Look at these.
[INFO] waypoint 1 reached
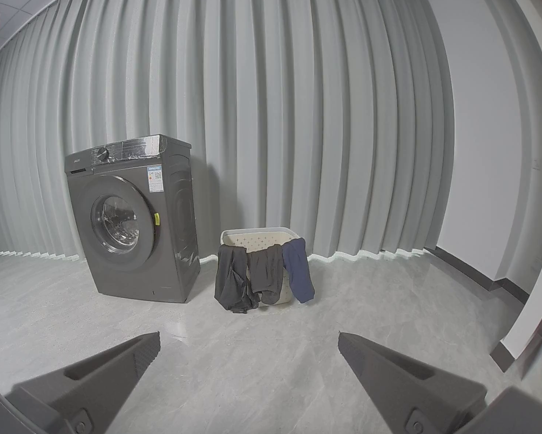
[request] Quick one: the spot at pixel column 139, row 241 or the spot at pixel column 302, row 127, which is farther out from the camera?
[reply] the spot at pixel column 302, row 127
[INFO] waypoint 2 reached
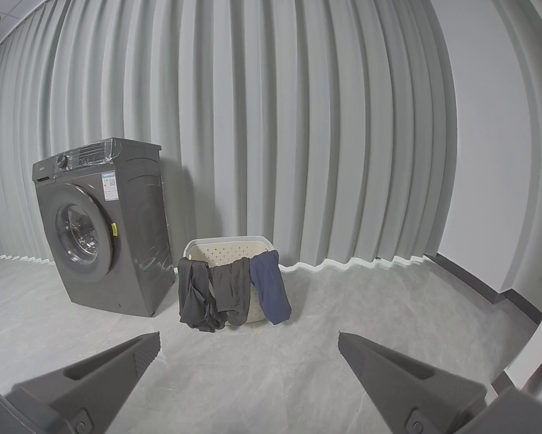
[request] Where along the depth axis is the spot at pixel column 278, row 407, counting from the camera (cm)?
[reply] 43.8 cm
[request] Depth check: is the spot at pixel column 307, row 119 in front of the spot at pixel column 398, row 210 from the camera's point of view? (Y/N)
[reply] Y
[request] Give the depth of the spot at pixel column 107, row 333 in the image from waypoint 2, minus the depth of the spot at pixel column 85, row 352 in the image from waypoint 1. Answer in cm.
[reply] 14.7 cm
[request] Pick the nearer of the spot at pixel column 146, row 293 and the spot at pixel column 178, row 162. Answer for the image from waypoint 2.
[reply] the spot at pixel column 146, row 293
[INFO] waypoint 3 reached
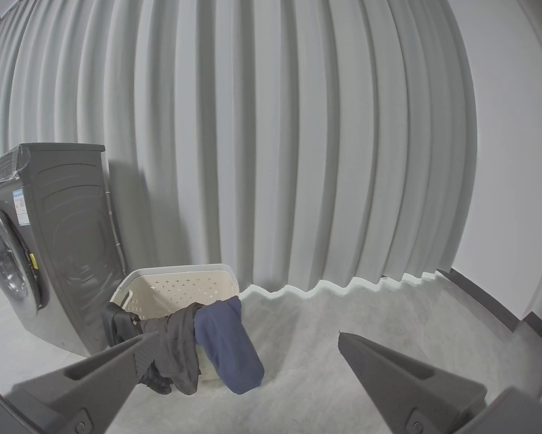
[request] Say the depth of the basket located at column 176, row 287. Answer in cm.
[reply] 63.3 cm
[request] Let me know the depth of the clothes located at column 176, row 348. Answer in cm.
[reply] 36.6 cm
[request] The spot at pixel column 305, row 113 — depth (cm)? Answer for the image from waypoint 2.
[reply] 114.2 cm
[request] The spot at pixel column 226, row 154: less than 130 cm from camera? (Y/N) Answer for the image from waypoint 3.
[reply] Y
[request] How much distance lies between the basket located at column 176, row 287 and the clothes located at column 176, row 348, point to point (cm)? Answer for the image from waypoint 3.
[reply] 30.1 cm
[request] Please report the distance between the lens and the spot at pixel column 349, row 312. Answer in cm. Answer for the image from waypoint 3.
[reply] 92.0 cm
